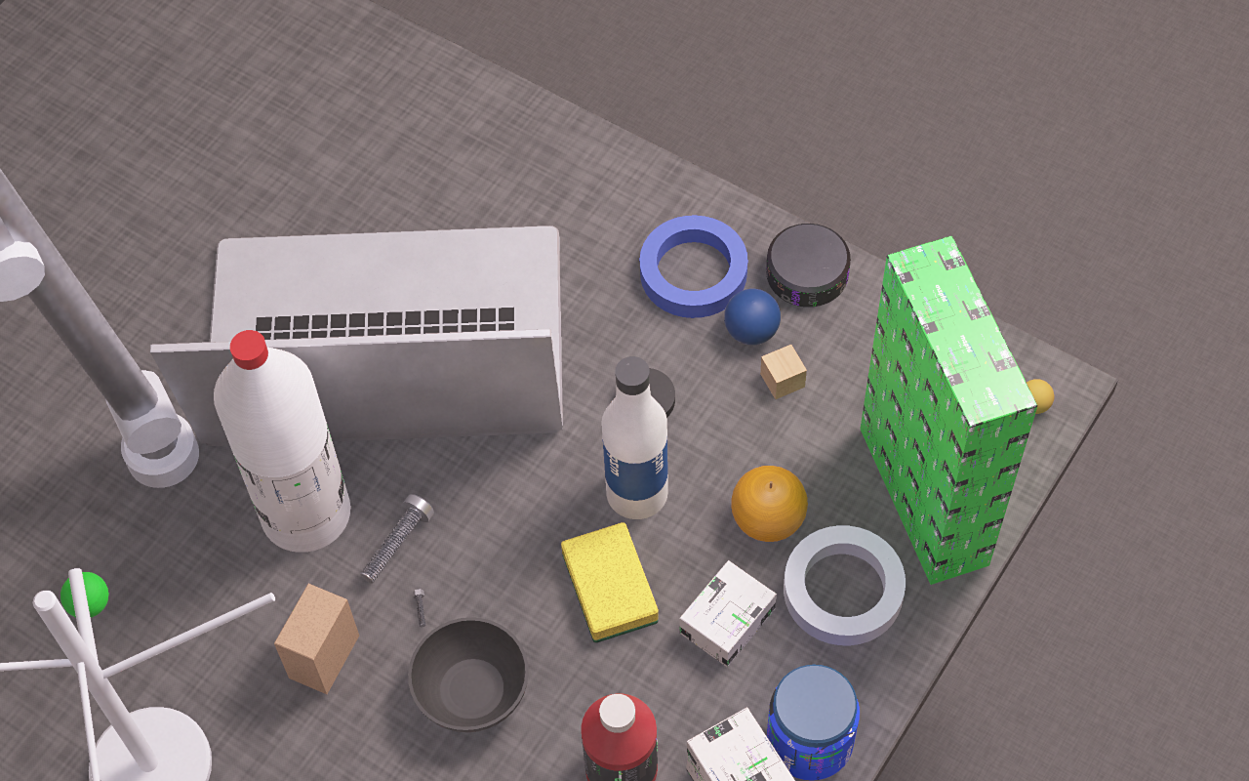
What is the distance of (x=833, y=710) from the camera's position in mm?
1800

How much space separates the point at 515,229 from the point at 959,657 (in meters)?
0.861

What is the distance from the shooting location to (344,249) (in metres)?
2.153

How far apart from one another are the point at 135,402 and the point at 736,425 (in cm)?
57.9

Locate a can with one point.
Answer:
[808,265]

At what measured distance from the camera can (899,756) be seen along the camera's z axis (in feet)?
8.350

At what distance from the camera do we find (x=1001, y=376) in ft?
5.626

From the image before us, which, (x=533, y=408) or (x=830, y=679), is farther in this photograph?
(x=533, y=408)

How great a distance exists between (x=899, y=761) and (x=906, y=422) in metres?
0.798

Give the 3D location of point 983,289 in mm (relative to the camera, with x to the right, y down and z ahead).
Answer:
(499, -140, 2882)

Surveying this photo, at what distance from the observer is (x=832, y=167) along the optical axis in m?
2.992

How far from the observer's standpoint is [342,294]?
83.65 inches

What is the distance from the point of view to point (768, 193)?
9.749 feet

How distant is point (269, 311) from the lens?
2.116 metres

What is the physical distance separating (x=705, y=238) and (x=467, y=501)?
14.97 inches

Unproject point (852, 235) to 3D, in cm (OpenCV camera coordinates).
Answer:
(32.2, -21.9, 293.2)

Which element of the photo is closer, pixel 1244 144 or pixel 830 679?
pixel 830 679

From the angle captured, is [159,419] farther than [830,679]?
Yes

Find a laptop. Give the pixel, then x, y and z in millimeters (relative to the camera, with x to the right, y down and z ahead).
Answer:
(392, 303), at (-237, -89, 2118)
